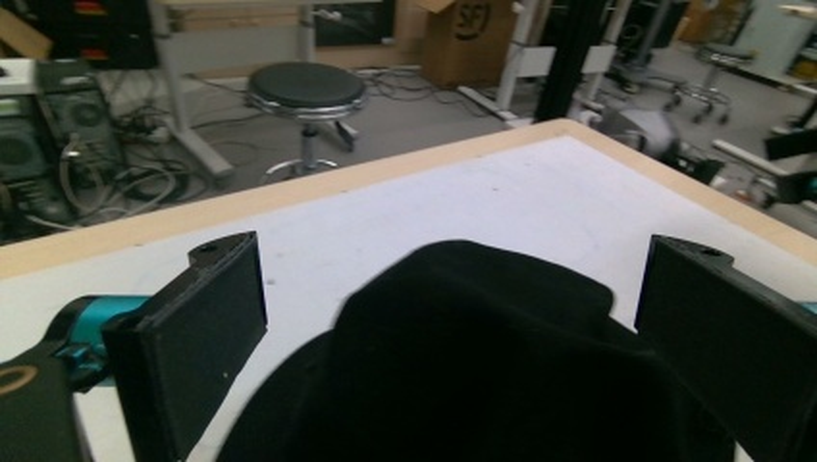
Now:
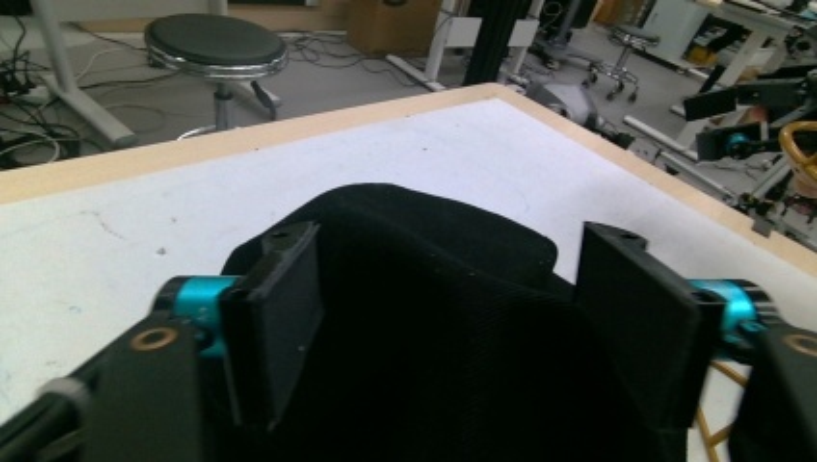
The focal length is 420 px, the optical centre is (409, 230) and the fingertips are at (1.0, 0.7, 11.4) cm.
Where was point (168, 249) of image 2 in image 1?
[276, 280]
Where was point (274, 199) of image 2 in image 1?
[360, 237]
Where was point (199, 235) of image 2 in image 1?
[300, 269]
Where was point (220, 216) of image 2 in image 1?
[316, 252]
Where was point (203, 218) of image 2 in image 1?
[302, 254]
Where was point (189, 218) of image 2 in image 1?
[292, 253]
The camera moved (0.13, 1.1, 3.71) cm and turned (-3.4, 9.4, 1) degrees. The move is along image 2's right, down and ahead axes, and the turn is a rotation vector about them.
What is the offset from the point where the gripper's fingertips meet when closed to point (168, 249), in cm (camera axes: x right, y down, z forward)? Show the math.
Match in image 1: (276, 280)
Lens distortion: small
With the camera's turn undone = (276, 280) rotated by (3.4, -9.4, -1) degrees = (197, 260)
Parallax in x = 197 − 168 = 29 px
Pixels from centre = 197 − 409 = -212 px
Depth = (focal length × move right − pixels from centre × move ahead) / parallax = (420 × 0.13 − (-212) × 3.71) / 29 = (54.6 − (-786.52)) / 29 = 841.12 / 29 = 29.0 cm
Right of the camera ≈ -16.8 cm
Down from the camera ≈ 1.3 cm
From the fingertips = (right, down, depth) − fingertips = (-16.8, 1.3, 29.0) − (1.0, 0.7, 11.4) = (-17.8, 0.6, 17.6) cm
Would closing now pinch that exact spot? no
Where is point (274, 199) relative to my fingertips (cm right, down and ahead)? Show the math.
Match in image 1: (360, 237)
Lens distortion: small
With the camera's turn undone = (360, 237) rotated by (3.4, -9.4, -1) degrees = (288, 213)
Parallax in x = 288 − 274 = 14 px
Pixels from centre = 288 − 409 = -121 px
Depth = (focal length × move right − pixels from centre × move ahead) / parallax = (420 × 0.13 − (-121) × 3.71) / 14 = (54.6 − (-448.91)) / 14 = 503.51 / 14 = 36.0 cm
Right of the camera = (x − centre x) × depth / focal length = (274 − 409) × 36.0 / 420 = -11.6 cm
Down from the camera = (y − centre y) × depth / focal length = (199 − 230) × 36.0 / 420 = -2.7 cm
From the fingertips = (right, down, depth) − fingertips = (-11.6, -2.7, 36.0) − (1.0, 0.7, 11.4) = (-12.6, -3.4, 24.6) cm
Would closing now pinch that exact spot? no
